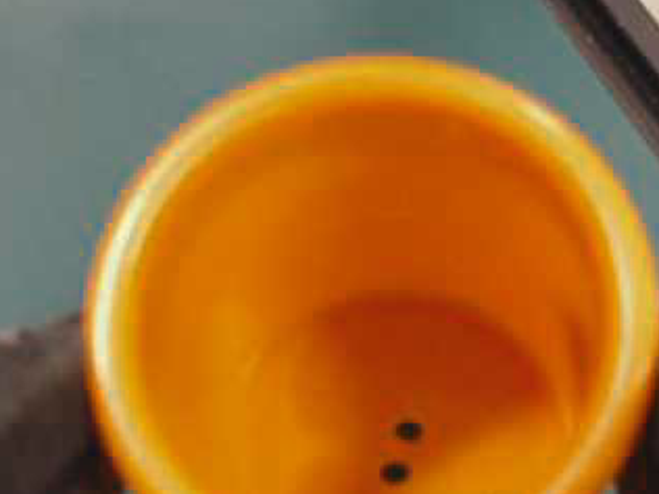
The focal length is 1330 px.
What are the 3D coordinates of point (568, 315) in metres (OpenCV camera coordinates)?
(0.027, 0.008, 0.151)

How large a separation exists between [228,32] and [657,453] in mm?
124

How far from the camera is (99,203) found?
217 mm

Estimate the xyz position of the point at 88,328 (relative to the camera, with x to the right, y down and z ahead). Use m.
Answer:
(-0.024, 0.008, 0.134)

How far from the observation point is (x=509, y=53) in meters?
0.225

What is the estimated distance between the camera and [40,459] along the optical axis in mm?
124

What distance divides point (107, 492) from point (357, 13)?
11.2 cm

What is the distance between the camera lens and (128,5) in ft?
0.761

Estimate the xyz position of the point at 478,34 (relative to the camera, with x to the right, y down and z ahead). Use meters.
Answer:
(0.025, -0.036, 0.227)

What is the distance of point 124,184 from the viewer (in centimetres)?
21.8

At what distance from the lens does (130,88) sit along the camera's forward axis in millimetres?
225

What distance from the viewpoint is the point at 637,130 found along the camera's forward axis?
0.713ft

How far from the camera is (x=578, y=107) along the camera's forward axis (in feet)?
0.723

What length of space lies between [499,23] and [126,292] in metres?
0.114

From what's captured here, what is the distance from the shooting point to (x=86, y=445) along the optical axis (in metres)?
0.138
